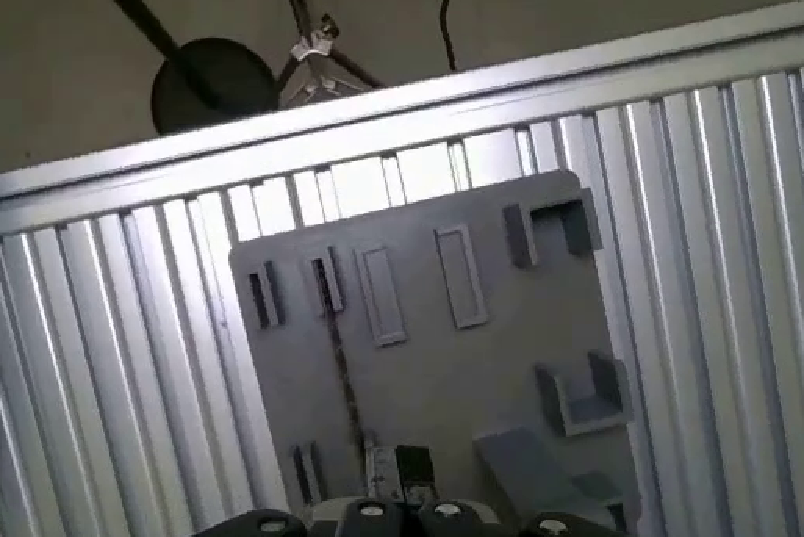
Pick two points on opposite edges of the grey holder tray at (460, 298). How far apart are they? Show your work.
Real span ~ 20.5 cm
Opposite edges: (269, 418), (610, 345)
Span in pixels = sqrt((610 - 269)**2 + (418 - 345)**2) = 349 px
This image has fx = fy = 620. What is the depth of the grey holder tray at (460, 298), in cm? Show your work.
Distance = focal length * real span / span in pixels = 620 * 20.5 / 349 = 36.4 cm
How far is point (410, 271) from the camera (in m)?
0.356
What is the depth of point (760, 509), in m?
0.375
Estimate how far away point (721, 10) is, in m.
1.116
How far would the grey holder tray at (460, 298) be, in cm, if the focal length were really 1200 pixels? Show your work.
Distance = focal length * real span / span in pixels = 1200 * 20.5 / 349 = 70.5 cm
